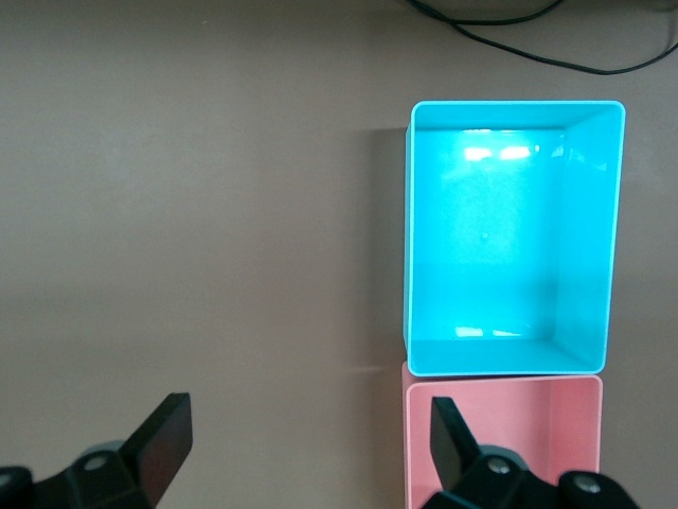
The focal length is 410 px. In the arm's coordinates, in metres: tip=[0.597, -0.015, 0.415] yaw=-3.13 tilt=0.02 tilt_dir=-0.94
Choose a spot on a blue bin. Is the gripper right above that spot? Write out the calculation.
Blue bin: at (509, 360)
Going straight down, the gripper lands at: (334, 269)
Gap right in the image ≈ 0.222 m
Gap up in the image ≈ -0.110 m
Image right, in the arm's axes = (cos(yaw), sin(yaw)) = (cos(-3.13), sin(-3.13)) = (-1.000, -0.012)
Image up, in the arm's axes = (-sin(yaw), cos(yaw)) = (0.012, -1.000)
Move = gap right × image right + gap up × image up = 0.222 × (-1.000, -0.012) + (-0.110) × (0.012, -1.000) = (-0.223, 0.107) m
New position = tip + move = (0.597, -0.015) + (-0.223, 0.107) = (0.374, 0.092) m
Length of the move = √((-0.223)² + 0.107²) = 0.247 m
Lined up (within 0.02 m)? 0.247 ≥ 0.02, so no
